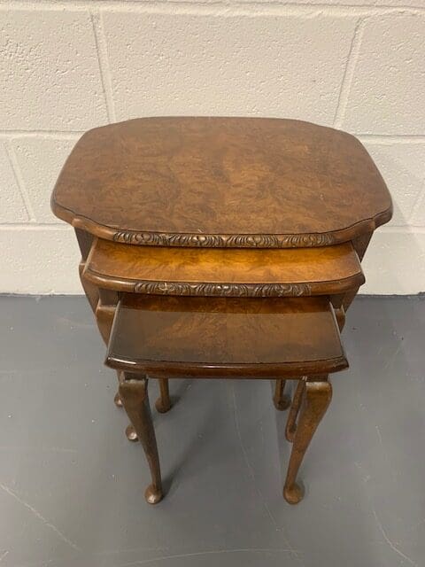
Check whether the distance from the camera to the brick seen at column 227, row 65 exceeds 90 centimeters. Yes or no? yes
What is the distance between the camera and the table top seen at column 221, row 183 (cm)? A rough figure will do. Digits only. 107
I'd like the distance from the camera to the nesting table set. Answer in cm. A rough figure will do. Digits only. 99
Who's closer to the camera, the surface at column 115, row 56 or the surface at column 237, row 368? surface at column 237, row 368
Work out how far the surface at column 307, row 194 is from the camera's viewpoint. Answer in cm. A rough figure will do. Digits only. 105
